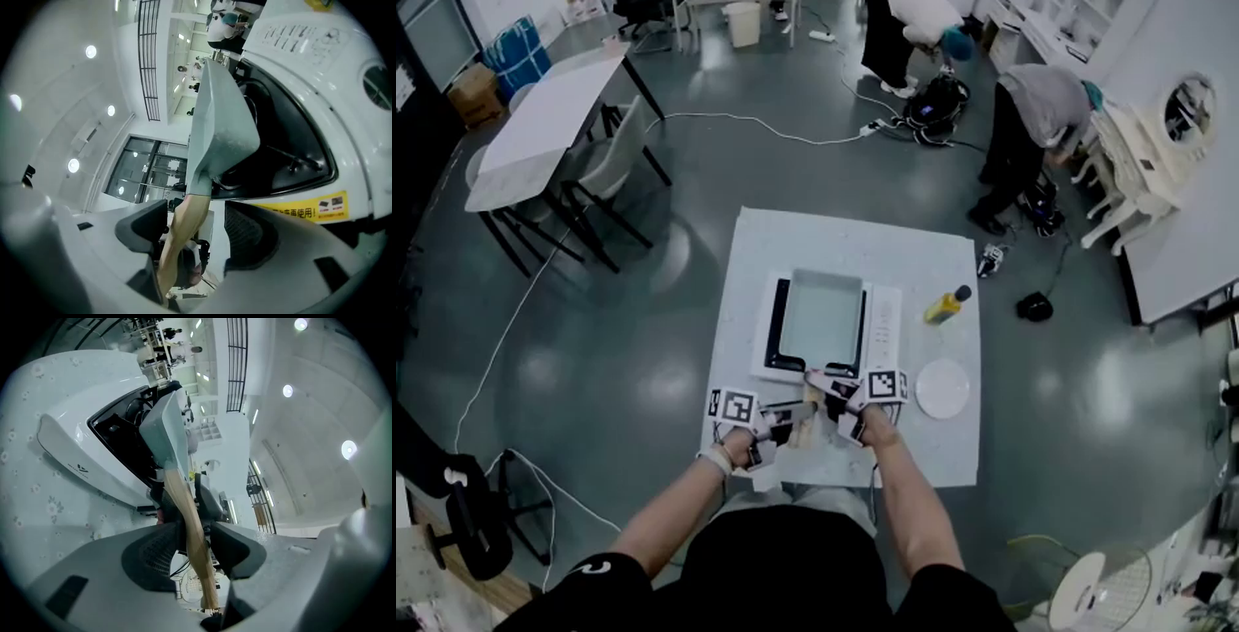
From the viewpoint of this photo, pixel (177,159) is 4.64 m away.
The camera sees pixel (159,144) at a depth of 4.81 m.
A straight line from pixel (159,144) to pixel (176,135) would be 1.08 m long.
In the real scene, pixel (173,104) and pixel (113,150) are separated by 4.01 m, point to point.
Pixel (177,159) and pixel (146,116) sit about 3.07 m from each other.
When pixel (146,116) and pixel (116,192) are compared by distance to the camera, the closer is pixel (116,192).
